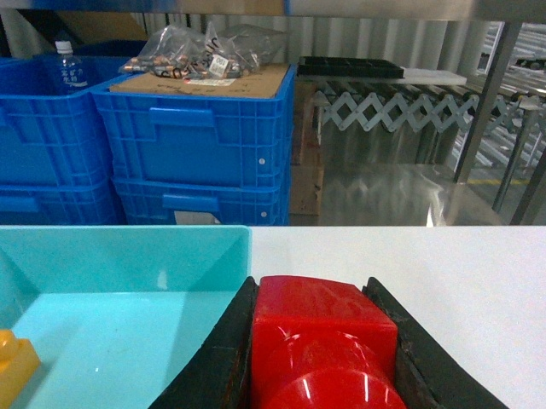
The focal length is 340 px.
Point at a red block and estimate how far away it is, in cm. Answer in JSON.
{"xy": [324, 336], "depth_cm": 7.4}
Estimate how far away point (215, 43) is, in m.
0.737
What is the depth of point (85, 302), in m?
0.430
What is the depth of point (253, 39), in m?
0.810
